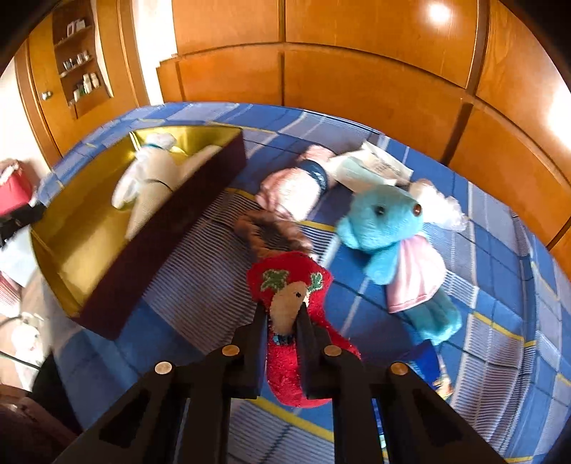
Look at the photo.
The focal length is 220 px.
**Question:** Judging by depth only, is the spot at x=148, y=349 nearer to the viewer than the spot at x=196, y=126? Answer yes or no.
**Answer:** Yes

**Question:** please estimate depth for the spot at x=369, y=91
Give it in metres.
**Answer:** Around 0.315m

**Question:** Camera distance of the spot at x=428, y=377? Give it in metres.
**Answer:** Around 0.106m

